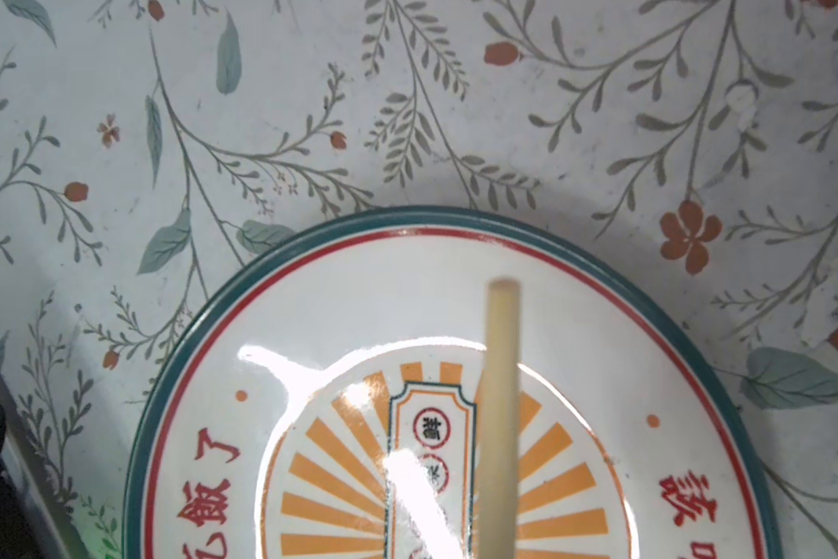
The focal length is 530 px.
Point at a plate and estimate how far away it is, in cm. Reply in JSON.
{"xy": [301, 543], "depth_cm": 17.9}
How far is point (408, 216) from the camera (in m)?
0.158
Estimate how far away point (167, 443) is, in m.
0.174
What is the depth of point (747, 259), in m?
0.156
